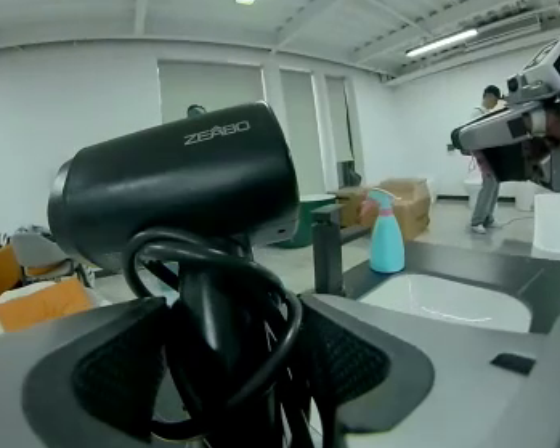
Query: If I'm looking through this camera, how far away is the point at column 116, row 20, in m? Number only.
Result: 1.695
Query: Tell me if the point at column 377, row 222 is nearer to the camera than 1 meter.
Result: yes
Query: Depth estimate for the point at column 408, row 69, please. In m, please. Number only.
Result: 4.259
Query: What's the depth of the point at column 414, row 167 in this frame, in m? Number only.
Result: 5.054
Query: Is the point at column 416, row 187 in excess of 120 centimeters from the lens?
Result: yes
